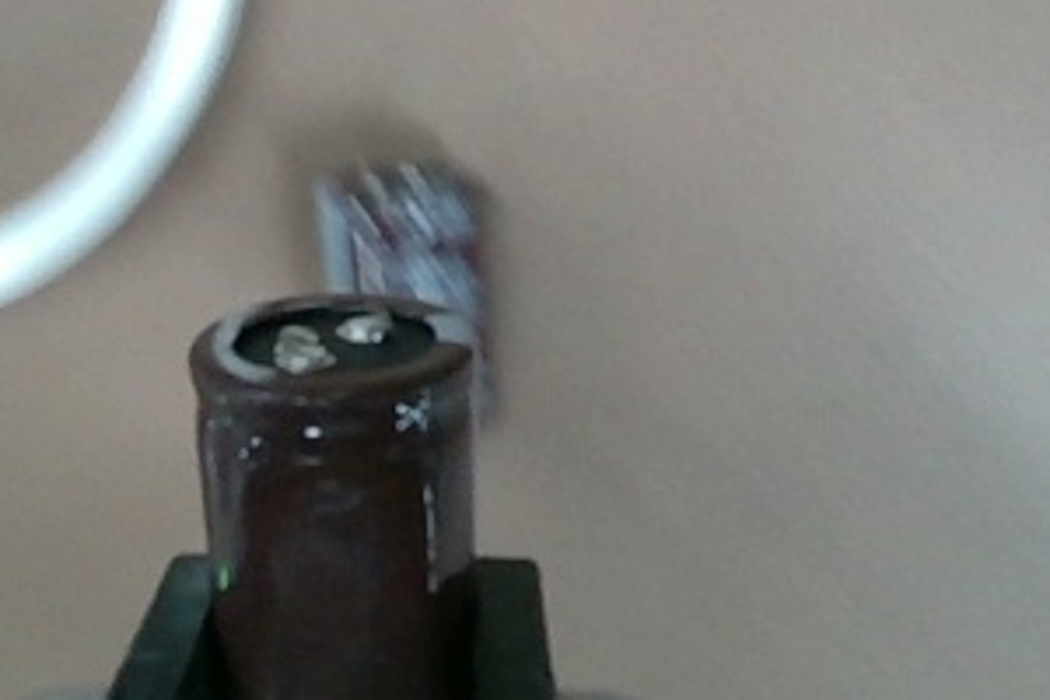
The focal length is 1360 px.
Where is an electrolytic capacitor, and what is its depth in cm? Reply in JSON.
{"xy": [334, 600], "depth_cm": 13.1}
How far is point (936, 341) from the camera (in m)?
0.278
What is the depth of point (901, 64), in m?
0.266
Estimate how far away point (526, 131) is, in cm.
26.9
